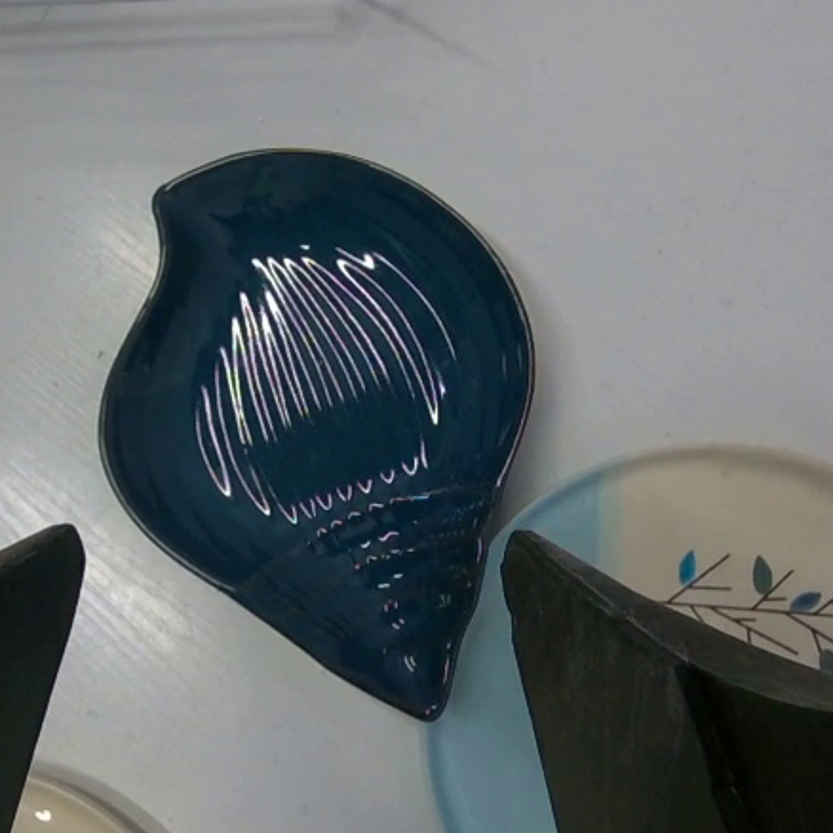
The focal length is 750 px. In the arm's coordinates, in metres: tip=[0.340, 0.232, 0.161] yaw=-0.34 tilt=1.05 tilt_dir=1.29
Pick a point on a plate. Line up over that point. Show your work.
Plate: pixel (314, 404)
Going straight down, the gripper lands at: (343, 560)
Offset right in the image ≈ -0.010 m
Offset up in the image ≈ 0.057 m
Image right, in the arm's axes = (cos(yaw), sin(yaw)) = (cos(-0.34), sin(-0.34)) = (0.943, -0.333)
Image up, in the arm's axes = (-sin(yaw), cos(yaw)) = (0.333, 0.943)
Move = offset right · image right + offset up · image up = -0.010 · (0.943, -0.333) + 0.057 · (0.333, 0.943) = (0.010, 0.057) m
Goal = tip + move = (0.340, 0.232) + (0.010, 0.057) = (0.350, 0.289) m
Distance to move = √(0.010² + 0.057²) = 0.058 m
Lined up already (within 0.02 m)? 0.058 ≥ 0.02, so no
